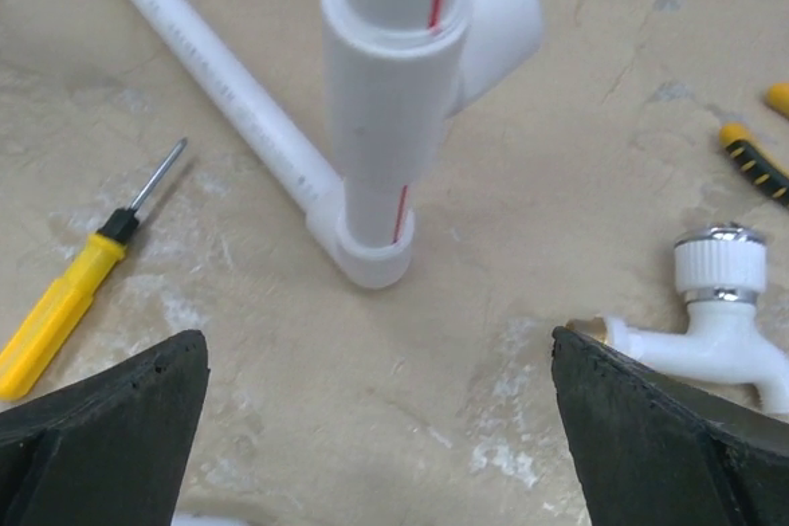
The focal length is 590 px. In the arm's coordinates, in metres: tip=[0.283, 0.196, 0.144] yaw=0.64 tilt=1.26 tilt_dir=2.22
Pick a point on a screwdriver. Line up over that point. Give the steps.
Screwdriver: pixel (22, 361)
Going straight down, the gripper lands at: (382, 420)
Error right in the picture ≈ -0.157 m
Error up in the picture ≈ 0.021 m
Picture right, in the arm's axes = (cos(yaw), sin(yaw)) = (cos(0.64), sin(0.64)) = (0.802, 0.597)
Picture up, in the arm's axes = (-sin(yaw), cos(yaw)) = (-0.597, 0.802)
Move = error right × picture right + error up × picture up = -0.157 × (0.802, 0.597) + 0.021 × (-0.597, 0.802) = (-0.138, -0.077) m
New position = tip + move = (0.283, 0.196) + (-0.138, -0.077) = (0.145, 0.119) m
Length of the move = √((-0.138)² + (-0.077)²) = 0.158 m
Lined up to begin with (within 0.02 m)? 0.158 ≥ 0.02, so no
